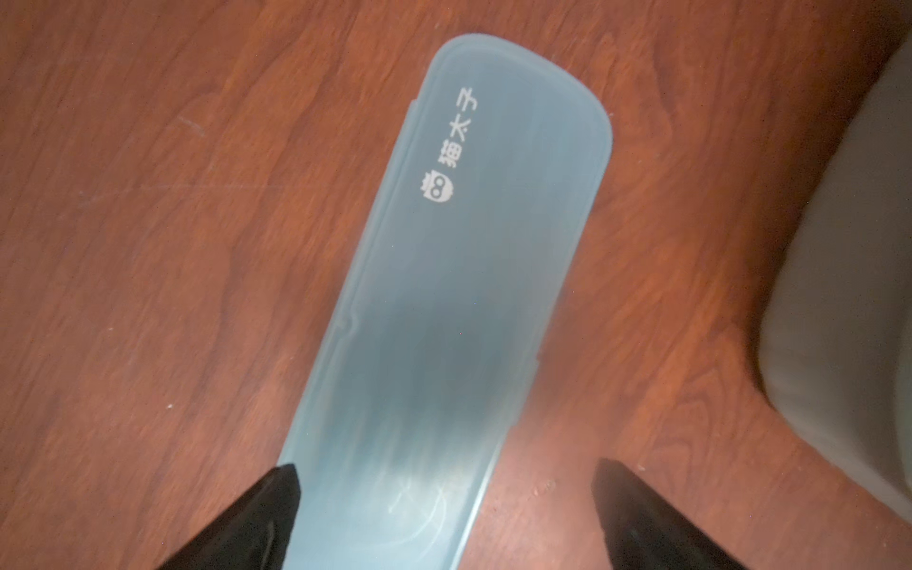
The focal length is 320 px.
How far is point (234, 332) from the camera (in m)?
0.124
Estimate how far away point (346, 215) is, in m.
0.126
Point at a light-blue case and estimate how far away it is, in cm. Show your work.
Location: (422, 375)
Opposite edges: (343, 286), (535, 357)
Apparent span = sqrt((535 - 343)^2 + (357 - 286)^2) = 205 px
True span ≈ 8.3 cm
Distance from the camera = focal length * true span / apparent span = 320 * 8.3 / 205 = 13.0 cm
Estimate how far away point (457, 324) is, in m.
0.124
